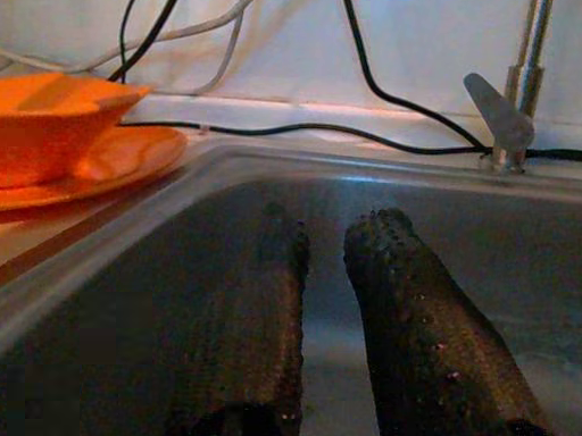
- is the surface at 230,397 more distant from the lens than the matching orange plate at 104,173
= no
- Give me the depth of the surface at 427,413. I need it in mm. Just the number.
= 61
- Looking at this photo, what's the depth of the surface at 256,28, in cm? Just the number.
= 45.2
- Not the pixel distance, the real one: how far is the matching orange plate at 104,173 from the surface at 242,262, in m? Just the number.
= 0.271
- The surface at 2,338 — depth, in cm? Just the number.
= 17.4
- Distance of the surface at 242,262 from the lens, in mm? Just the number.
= 81
